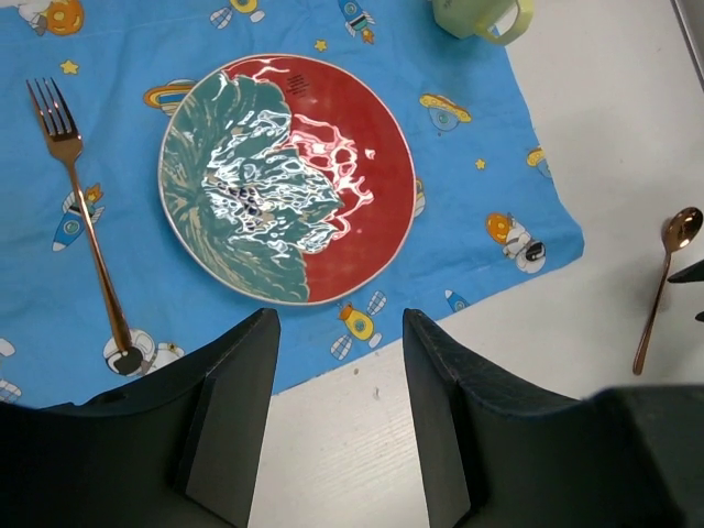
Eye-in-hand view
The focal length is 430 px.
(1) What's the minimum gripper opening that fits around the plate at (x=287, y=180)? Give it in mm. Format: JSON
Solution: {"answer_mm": 212}
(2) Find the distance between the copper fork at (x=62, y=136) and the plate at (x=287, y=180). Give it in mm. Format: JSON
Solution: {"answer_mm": 175}
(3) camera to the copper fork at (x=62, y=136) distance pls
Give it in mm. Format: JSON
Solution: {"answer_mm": 328}
